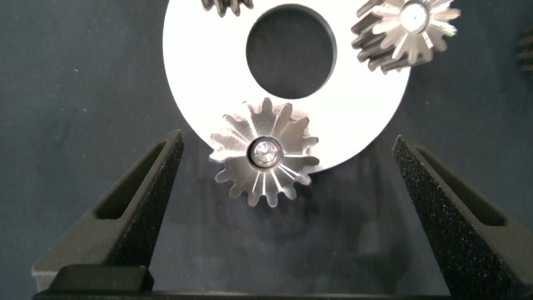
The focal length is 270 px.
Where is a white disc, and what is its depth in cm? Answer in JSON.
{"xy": [351, 107], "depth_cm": 15.6}
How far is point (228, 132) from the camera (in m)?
0.116
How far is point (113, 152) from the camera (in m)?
0.157
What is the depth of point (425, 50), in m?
0.125
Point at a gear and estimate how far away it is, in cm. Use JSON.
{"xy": [263, 141], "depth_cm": 11.2}
